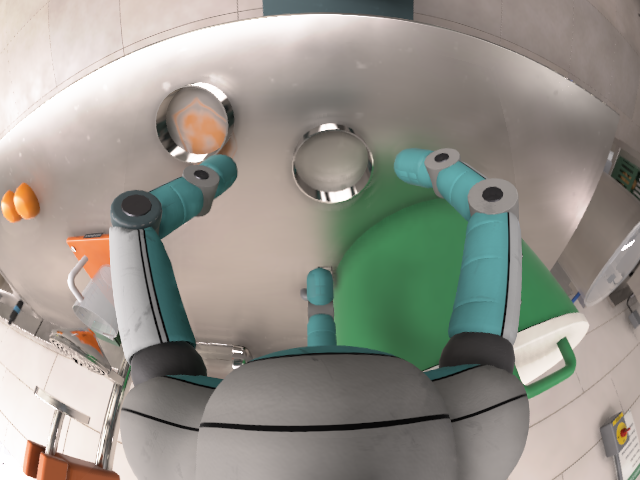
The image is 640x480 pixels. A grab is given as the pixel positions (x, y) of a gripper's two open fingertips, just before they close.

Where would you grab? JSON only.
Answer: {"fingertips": [[332, 209], [333, 177]]}

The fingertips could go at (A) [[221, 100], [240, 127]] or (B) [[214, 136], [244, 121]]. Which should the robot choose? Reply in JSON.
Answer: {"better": "B", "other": "finger_hits_object"}

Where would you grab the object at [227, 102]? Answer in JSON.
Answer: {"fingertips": [[217, 110], [239, 99]]}

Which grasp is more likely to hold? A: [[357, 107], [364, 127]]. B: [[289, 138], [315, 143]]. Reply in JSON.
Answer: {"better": "B", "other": "finger_hits_object"}

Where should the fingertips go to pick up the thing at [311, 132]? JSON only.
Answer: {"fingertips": [[323, 114], [327, 137]]}

